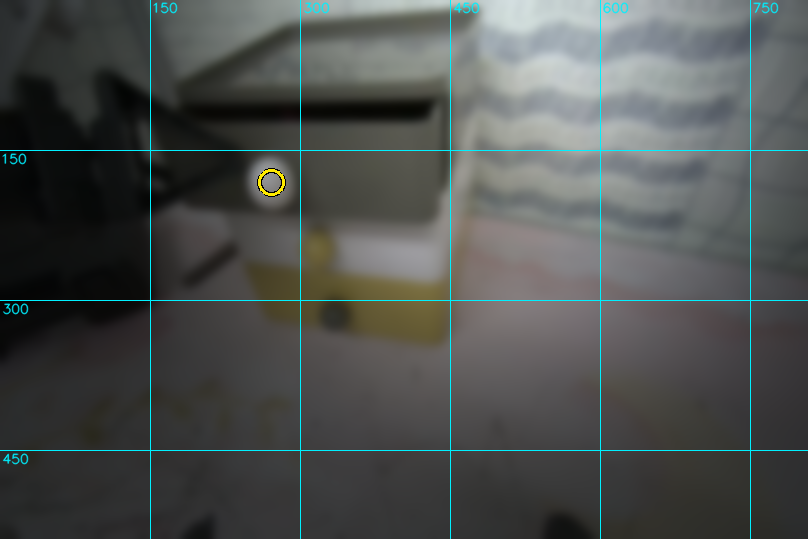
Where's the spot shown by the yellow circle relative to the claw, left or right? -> left
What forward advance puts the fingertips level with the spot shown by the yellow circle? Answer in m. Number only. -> 0.208
